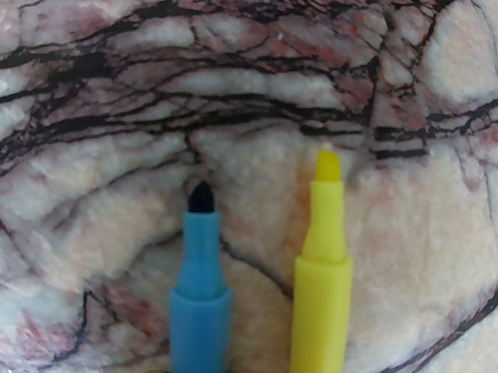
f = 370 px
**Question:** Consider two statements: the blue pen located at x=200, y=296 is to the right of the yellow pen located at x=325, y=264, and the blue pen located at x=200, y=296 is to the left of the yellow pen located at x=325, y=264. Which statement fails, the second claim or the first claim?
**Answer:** the first claim

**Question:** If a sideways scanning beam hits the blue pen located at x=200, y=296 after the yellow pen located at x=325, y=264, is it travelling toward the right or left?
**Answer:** left

